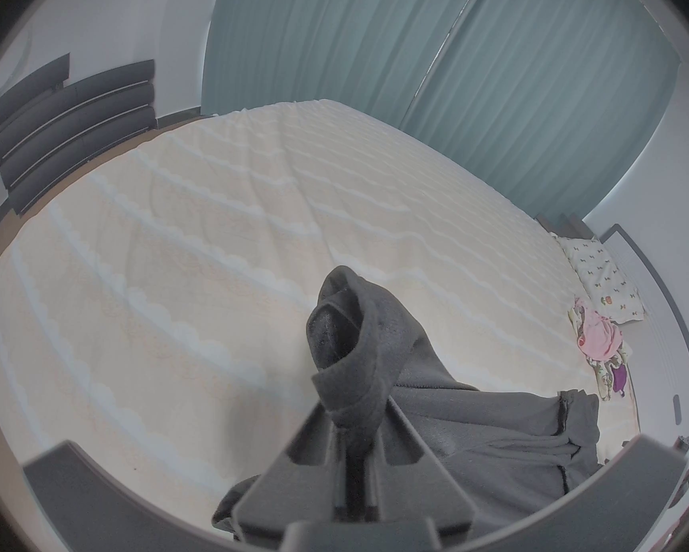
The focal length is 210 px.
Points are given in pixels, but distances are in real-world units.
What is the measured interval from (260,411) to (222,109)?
2168 mm

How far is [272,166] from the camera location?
0.976 feet

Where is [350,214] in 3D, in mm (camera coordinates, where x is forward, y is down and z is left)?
(284, -86, -8)

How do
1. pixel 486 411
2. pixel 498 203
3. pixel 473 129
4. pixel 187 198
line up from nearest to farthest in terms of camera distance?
pixel 486 411
pixel 187 198
pixel 498 203
pixel 473 129

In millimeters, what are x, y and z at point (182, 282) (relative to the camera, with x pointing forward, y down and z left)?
(153, 5, 141)

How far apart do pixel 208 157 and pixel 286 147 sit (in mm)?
150

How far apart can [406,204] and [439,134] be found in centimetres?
120.1

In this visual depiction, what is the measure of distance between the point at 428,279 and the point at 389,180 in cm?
26.3

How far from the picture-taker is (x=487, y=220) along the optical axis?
0.523 m

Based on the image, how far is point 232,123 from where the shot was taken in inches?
14.30

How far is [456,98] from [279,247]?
148.0 cm

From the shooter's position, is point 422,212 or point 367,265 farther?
point 422,212

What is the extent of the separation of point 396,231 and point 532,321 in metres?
0.320

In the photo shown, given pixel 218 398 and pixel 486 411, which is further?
pixel 486 411

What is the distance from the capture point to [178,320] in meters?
0.135

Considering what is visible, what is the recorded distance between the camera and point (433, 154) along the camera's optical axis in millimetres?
833

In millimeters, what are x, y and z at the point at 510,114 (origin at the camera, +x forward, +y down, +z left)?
(856, -1020, -1025)

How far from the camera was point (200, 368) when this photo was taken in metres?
0.123

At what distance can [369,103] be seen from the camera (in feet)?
3.653

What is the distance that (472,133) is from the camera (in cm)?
103.7

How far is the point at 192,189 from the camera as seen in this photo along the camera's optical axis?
8.66 inches

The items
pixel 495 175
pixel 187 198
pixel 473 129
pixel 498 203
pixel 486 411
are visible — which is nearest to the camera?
pixel 486 411

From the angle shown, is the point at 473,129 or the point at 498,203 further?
the point at 473,129
